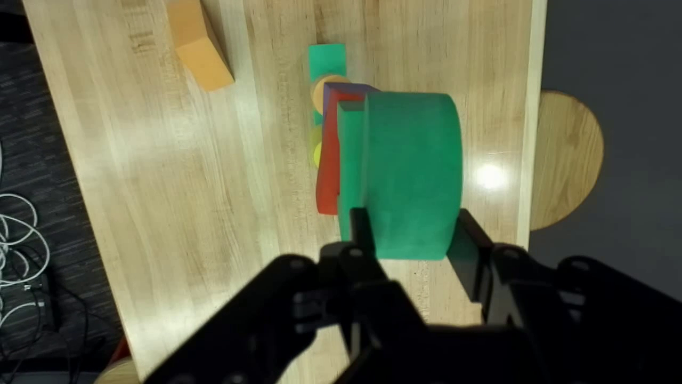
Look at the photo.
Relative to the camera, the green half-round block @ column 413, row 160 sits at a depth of 6.2 inches.
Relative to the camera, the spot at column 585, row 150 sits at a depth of 36.9 inches.
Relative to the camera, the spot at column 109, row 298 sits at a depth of 61.3 inches.
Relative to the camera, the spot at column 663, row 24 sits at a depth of 39.0 inches.
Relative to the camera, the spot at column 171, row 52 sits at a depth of 18.2 inches.
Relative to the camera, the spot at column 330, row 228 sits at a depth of 21.9 inches.
